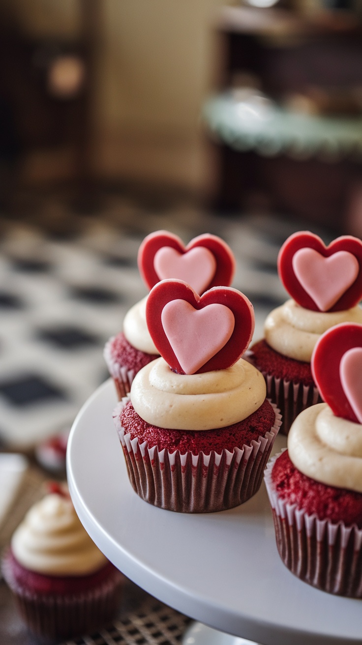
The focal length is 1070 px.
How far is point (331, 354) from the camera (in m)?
0.43
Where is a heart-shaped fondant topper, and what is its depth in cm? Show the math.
Position in the image: (198, 326)
Opposite edges: (146, 312), (250, 338)
Span in pixels = √((250 - 146)² + (338 - 312)²) = 107 px
Actual span ≈ 4.6 cm
Depth = focal length · actual span / span in pixels = 1070 · 4.6 / 107 = 46.0 cm
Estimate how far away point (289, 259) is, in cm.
51.8
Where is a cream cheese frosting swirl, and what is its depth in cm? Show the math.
Position in the image: (196, 395)
Opposite edges: (132, 398), (266, 393)
Span in pixels = √((266 - 132)² + (398 - 393)²) = 134 px
Actual span ≈ 5.8 cm
Depth = focal length · actual span / span in pixels = 1070 · 5.8 / 134 = 46.3 cm
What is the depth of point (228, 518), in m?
0.46
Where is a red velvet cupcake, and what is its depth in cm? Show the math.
Position in the image: (197, 403)
Opposite edges: (196, 512), (199, 297)
Span in pixels = √((199 - 196)² + (512 - 297)²) = 215 px
Actual span ≈ 9.3 cm
Depth = focal length · actual span / span in pixels = 1070 · 9.3 / 215 = 46.3 cm
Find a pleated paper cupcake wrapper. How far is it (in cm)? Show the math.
Position in the image: (195, 472)
Opposite edges: (128, 471), (262, 475)
Span in pixels = √((262 - 128)² + (475 - 471)²) = 134 px
Actual span ≈ 5.8 cm
Depth = focal length · actual span / span in pixels = 1070 · 5.8 / 134 = 46.3 cm
